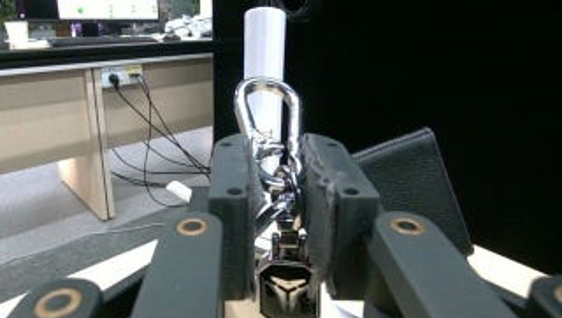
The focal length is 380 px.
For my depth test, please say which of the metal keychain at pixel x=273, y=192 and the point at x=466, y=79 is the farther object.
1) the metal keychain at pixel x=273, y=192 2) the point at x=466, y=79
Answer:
2)
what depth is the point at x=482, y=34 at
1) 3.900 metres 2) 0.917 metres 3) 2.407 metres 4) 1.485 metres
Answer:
2)
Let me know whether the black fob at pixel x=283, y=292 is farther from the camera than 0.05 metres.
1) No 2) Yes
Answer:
2)
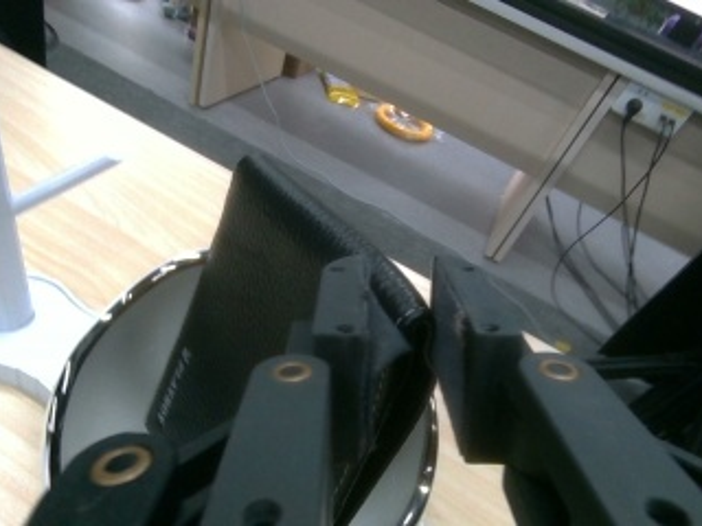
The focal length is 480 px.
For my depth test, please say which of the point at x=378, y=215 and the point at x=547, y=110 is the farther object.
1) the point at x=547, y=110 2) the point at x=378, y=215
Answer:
2)
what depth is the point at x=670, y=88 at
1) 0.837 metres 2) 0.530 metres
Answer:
1)
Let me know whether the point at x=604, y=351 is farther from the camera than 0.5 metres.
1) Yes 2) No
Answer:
1)
